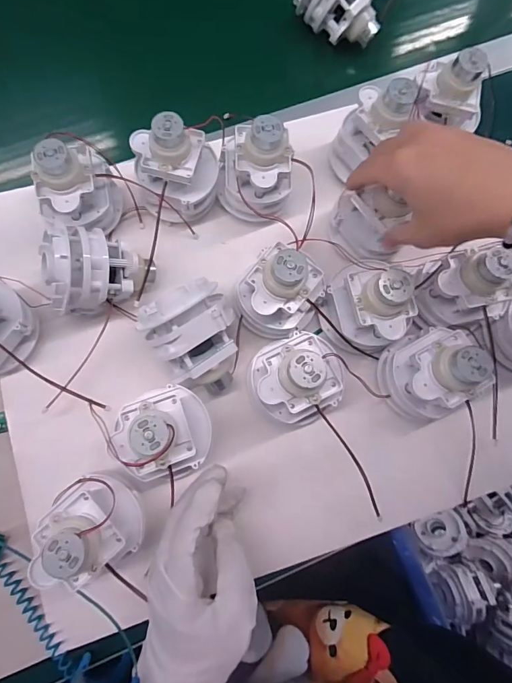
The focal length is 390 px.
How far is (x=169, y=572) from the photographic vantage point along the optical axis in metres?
0.238

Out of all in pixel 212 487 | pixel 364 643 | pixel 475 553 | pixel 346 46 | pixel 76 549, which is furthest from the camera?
pixel 475 553

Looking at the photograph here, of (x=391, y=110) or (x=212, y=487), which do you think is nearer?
(x=212, y=487)

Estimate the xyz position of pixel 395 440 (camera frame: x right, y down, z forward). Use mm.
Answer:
(113, 80, 338)

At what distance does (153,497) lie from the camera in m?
0.301

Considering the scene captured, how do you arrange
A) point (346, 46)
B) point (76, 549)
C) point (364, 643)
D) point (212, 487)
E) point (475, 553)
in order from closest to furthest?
point (76, 549) → point (212, 487) → point (364, 643) → point (346, 46) → point (475, 553)

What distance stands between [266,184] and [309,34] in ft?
0.791

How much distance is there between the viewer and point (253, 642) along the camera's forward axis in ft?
1.196

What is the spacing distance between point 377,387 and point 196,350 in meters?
0.155

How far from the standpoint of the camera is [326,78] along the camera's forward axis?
1.465ft

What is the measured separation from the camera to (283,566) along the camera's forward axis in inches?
12.61

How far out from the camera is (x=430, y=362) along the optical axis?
0.959 ft

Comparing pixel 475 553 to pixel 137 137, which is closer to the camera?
pixel 137 137

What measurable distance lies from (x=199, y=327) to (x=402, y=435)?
0.639 ft

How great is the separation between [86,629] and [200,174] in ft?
1.204

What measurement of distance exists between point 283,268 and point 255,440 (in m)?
0.151

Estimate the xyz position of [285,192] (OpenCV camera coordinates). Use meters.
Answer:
(0.023, -0.129, 0.332)

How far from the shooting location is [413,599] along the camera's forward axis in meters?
0.471

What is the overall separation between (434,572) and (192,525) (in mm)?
537

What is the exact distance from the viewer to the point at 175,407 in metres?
0.267

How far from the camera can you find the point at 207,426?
0.287m

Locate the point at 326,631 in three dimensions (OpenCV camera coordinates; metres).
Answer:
(0.053, 0.226, 0.319)
